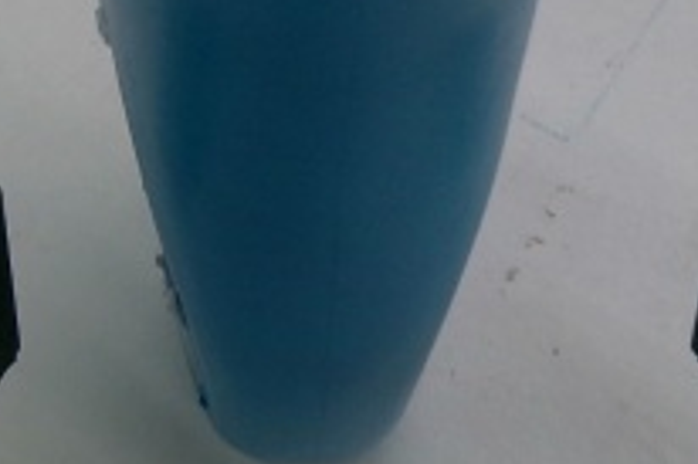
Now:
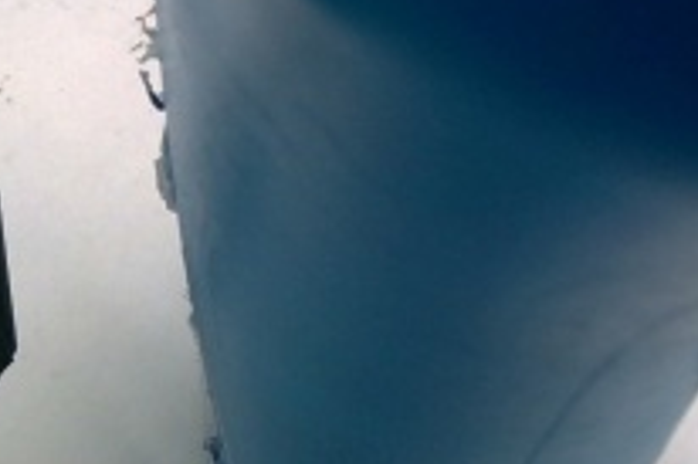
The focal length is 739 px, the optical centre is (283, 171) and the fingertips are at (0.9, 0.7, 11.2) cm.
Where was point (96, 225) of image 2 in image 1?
[78, 123]
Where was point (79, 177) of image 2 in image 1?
[62, 84]
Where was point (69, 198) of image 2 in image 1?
[53, 102]
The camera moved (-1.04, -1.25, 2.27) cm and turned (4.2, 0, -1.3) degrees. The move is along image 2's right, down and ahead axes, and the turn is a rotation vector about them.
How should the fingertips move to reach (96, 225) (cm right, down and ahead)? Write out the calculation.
Same point in image 1: (78, 123)
Lens distortion: small
Corrected for the turn = (78, 123) rotated by (-4.2, 0, 1.3) degrees = (79, 173)
Shift in y = 173 − 225 = -52 px
Pixels from centre = 173 − 171 = 2 px
Depth = (focal length × move down − pixels from centre × move ahead) ÷ shift = (739 × (-1.25) − 2 × 2.27) ÷ (-52) = (-923.75 − 4.54) ÷ (-52) = -928.29 ÷ (-52) = 17.9 cm
Right of the camera = (x − centre x) × depth ÷ focal length = (96 − 283) × 17.9 ÷ 739 = -4.5 cm
Down from the camera = (y − centre y) × depth ÷ focal length = (225 − 171) × 17.9 ÷ 739 = 1.3 cm
From the fingertips = (right, down, depth) − fingertips = (-4.5, 1.3, 17.9) − (0.9, 0.7, 11.2) = (-5.4, 0.6, 6.7) cm
Between the fingers? no
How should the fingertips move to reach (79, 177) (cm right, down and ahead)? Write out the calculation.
Same point in image 1: (62, 84)
Lens distortion: small
Corrected for the turn = (62, 84) rotated by (-4.2, 0, 1.3) degrees = (65, 134)
Shift in y = 134 − 177 = -43 px
Pixels from centre = 134 − 171 = -37 px
Depth = (focal length × move down − pixels from centre × move ahead) ÷ shift = (739 × (-1.25) − (-37) × 2.27) ÷ (-43) = (-923.75 − (-83.99)) ÷ (-43) = -839.76 ÷ (-43) = 19.5 cm
Right of the camera = (x − centre x) × depth ÷ focal length = (79 − 283) × 19.5 ÷ 739 = -5.4 cm
Down from the camera = (y − centre y) × depth ÷ focal length = (177 − 171) × 19.5 ÷ 739 = 0.2 cm
From the fingertips = (right, down, depth) − fingertips = (-5.4, 0.2, 19.5) − (0.9, 0.7, 11.2) = (-6.3, -0.5, 8.3) cm
Between the fingers? no
